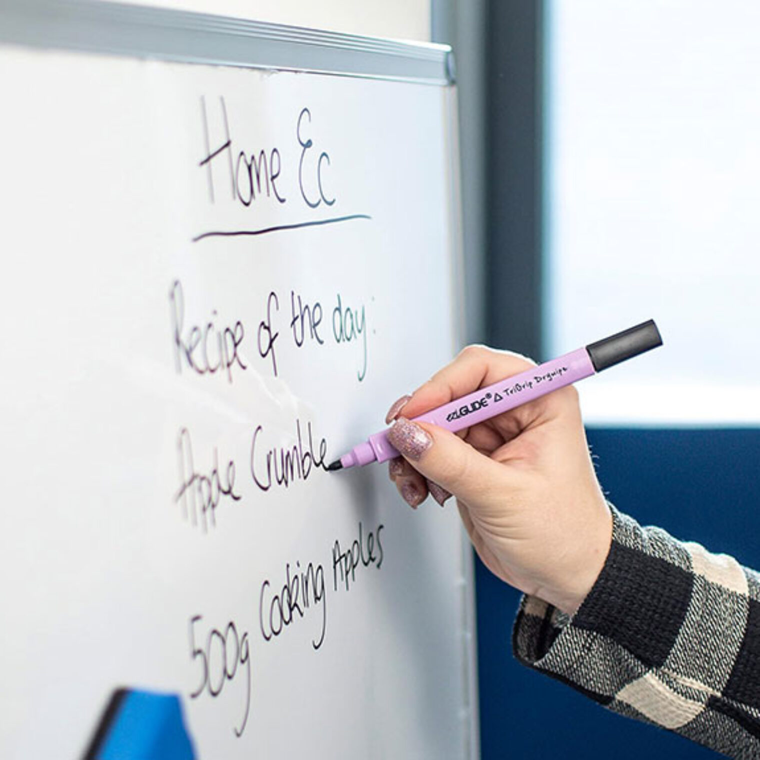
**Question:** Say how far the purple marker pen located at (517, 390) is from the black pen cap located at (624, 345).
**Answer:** About 1.6 inches.

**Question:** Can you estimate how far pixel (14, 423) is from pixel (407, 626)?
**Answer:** 9.9 inches or so.

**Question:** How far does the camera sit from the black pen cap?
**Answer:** Looks like 22.3 inches.

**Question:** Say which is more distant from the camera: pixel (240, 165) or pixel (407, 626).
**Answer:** Pixel (407, 626), it's more distant.

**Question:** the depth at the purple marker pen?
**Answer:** Maybe 22.6 inches.

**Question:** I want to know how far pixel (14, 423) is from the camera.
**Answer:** 16.8 inches, roughly.

